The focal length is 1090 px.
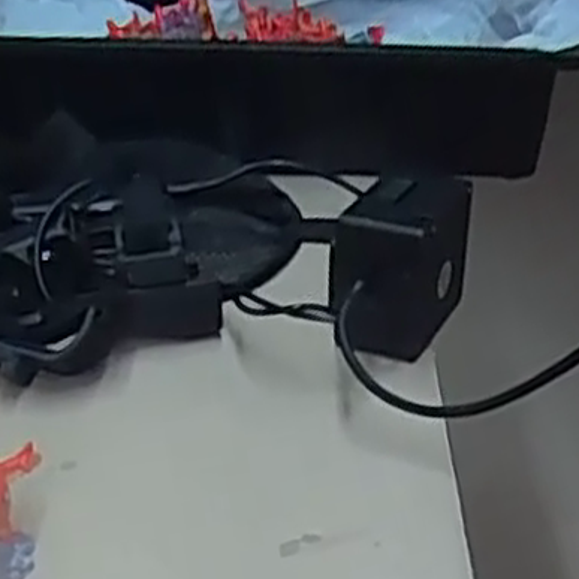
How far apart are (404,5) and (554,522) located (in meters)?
0.672

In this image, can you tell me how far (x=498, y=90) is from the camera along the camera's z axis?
72.8cm

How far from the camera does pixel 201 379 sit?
53.7cm

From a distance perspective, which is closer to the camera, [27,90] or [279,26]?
[27,90]

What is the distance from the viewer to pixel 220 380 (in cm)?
53.7

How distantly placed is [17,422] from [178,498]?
96 millimetres

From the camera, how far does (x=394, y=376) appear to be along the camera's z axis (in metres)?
0.543

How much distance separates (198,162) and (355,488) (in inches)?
13.35

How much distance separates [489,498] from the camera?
1298 mm

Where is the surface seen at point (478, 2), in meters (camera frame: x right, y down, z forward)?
(0.160, -0.242, 0.957)

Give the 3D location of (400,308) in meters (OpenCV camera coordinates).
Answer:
(0.055, 0.010, 0.542)

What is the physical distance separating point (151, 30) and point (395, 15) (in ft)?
0.684

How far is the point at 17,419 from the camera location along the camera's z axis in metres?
0.493

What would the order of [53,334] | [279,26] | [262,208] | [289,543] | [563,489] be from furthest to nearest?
[563,489]
[279,26]
[262,208]
[53,334]
[289,543]

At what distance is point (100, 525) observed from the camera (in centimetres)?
42.9

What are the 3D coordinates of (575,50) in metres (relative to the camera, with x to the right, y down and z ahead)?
(0.183, -0.152, 0.719)

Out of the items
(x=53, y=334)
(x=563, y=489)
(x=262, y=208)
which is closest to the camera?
(x=53, y=334)

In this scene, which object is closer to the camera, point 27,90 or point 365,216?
point 365,216

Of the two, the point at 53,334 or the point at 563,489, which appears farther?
the point at 563,489

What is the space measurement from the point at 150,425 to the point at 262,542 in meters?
0.099

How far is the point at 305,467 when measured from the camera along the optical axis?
461 mm

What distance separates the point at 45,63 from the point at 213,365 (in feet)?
0.866

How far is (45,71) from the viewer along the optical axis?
70.8 centimetres
